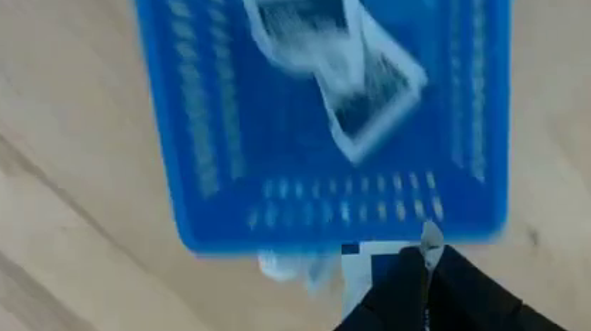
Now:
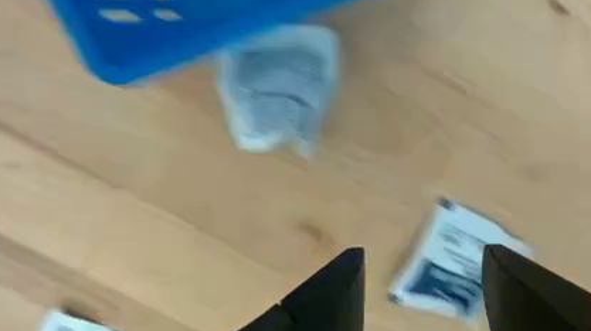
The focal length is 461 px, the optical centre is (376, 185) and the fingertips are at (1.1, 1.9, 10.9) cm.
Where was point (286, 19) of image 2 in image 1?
[332, 243]
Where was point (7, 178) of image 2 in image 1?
[55, 237]
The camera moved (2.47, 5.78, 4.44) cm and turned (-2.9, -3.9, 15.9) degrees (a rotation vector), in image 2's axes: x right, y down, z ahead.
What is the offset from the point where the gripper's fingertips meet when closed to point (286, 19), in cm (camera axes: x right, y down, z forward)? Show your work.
Match in image 1: (332, 243)
Lens distortion: small
Corrected for the turn = (332, 243) rotated by (2.9, 3.9, -15.9) degrees = (377, 225)
Disparity in y = 225 - 19 = 206 px
Pixels from centre = 225 - 185 = 40 px
Depth = (focal length * move down - pixels from centre * move ahead) / disparity = (461 * 5.78 - 40 * 4.44) / 206 = (2664.58 - 177.6) / 206 = 2486.98 / 206 = 12.1 cm
Right of the camera = (x - centre x) * depth / focal length = (286 - 376) * 12.1 / 461 = -2.4 cm
Down from the camera = (y - centre y) * depth / focal length = (19 - 185) * 12.1 / 461 = -4.4 cm
From the fingertips = (right, down, depth) - fingertips = (-2.4, -4.4, 12.1) - (1.1, 1.9, 10.9) = (-3.5, -6.3, 1.2) cm
Between the fingers? no
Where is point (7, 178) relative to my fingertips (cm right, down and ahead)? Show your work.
Match in image 1: (55, 237)
Lens distortion: small
Corrected for the turn = (55, 237) rotated by (2.9, 3.9, -15.9) degrees = (123, 289)
Disparity in x = 123 - 7 = 116 px
Pixels from centre = 123 - 376 = -253 px
Depth = (focal length * move right - pixels from centre * move ahead) / disparity = (461 * 2.47 - (-253) * 4.44) / 116 = (1138.67 - (-1123.32)) / 116 = 2261.99 / 116 = 19.5 cm
Right of the camera ≈ -15.8 cm
Down from the camera ≈ -0.3 cm
From the fingertips = (right, down, depth) - fingertips = (-15.8, -0.3, 19.5) - (1.1, 1.9, 10.9) = (-16.9, -2.2, 8.6) cm
Between the fingers? no
